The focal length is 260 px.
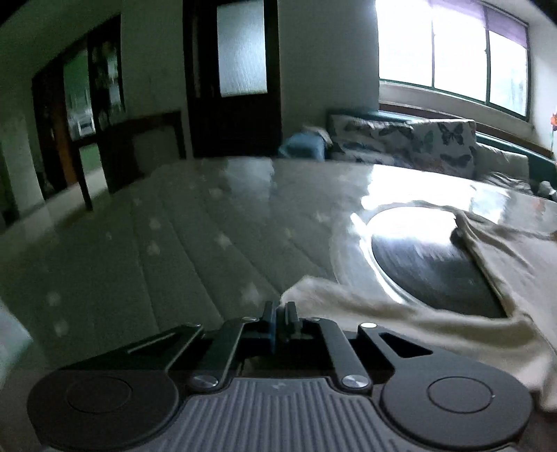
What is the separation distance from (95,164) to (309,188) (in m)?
3.423

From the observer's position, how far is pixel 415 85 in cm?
197.8

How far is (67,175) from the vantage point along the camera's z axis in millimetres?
2471

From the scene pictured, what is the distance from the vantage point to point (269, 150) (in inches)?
83.35

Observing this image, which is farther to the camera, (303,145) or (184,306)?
(303,145)

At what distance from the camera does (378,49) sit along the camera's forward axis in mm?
1413

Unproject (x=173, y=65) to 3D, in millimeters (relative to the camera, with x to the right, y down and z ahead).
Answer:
(-950, -1578, 1741)

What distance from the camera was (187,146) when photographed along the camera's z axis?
2.128 metres

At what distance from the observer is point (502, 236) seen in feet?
0.971

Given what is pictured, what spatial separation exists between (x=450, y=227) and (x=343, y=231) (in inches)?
6.74

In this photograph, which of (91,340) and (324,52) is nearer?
(91,340)

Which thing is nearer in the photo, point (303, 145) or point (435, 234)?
point (435, 234)

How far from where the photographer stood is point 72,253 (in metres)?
0.284

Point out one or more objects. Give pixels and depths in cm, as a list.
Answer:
- dark round inset (428, 264): 25.7 cm

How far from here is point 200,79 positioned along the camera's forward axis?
1960mm

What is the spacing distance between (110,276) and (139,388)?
251 millimetres

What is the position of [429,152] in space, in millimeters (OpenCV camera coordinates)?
(1018, -632, 1491)

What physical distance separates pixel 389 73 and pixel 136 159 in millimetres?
2704
